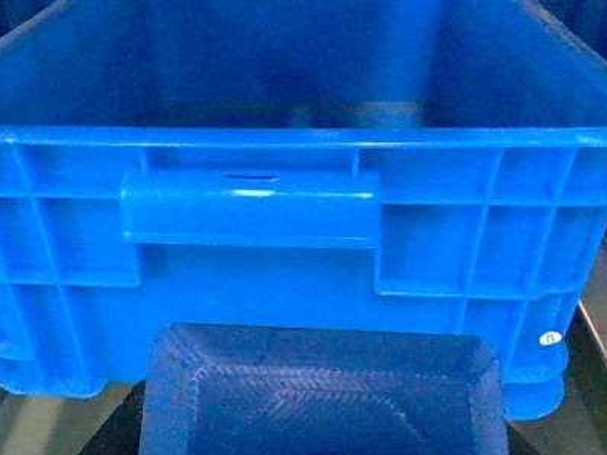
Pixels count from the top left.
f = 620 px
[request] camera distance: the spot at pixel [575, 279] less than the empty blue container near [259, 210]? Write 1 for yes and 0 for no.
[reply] 0
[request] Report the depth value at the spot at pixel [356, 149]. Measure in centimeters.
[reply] I'd say 23.6 centimeters.
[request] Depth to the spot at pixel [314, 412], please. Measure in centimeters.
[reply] Around 6.5 centimeters.
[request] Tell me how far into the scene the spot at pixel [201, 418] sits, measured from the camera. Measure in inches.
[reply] Maybe 2.5 inches.
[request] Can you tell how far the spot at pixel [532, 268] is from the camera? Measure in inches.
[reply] It's 10.6 inches away.
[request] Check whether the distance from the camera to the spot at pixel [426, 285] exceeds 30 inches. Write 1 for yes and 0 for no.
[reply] 0
